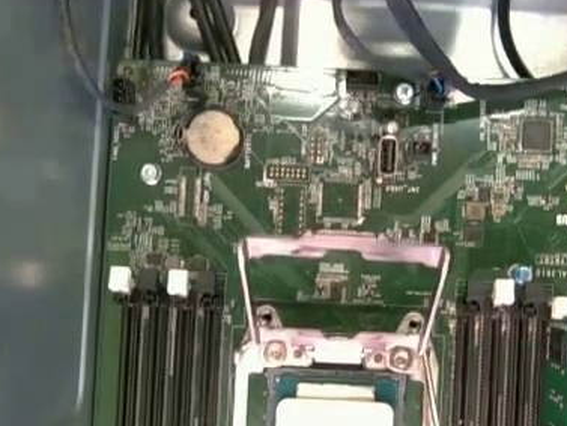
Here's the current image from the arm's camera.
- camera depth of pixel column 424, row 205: 22 cm.
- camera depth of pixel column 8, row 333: 17 cm.
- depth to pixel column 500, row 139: 22 cm.
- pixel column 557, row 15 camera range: 24 cm.
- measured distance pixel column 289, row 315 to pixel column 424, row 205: 7 cm.
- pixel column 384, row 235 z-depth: 22 cm.
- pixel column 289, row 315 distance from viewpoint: 22 cm.
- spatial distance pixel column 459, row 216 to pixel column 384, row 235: 3 cm.
